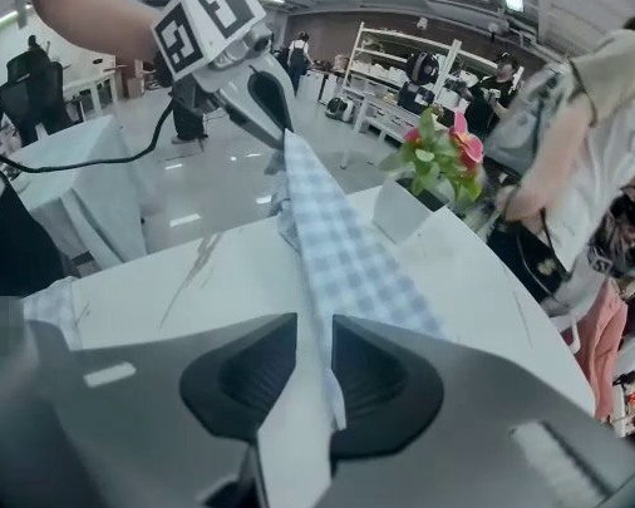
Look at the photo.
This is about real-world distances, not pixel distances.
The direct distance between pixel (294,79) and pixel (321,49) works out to 1.42 metres.
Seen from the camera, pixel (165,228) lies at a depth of 0.97 metres.
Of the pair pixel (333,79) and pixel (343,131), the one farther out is pixel (333,79).
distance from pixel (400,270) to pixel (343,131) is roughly 3.21 metres
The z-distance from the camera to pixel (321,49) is 3.23 metres.
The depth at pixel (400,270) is 0.20 metres.
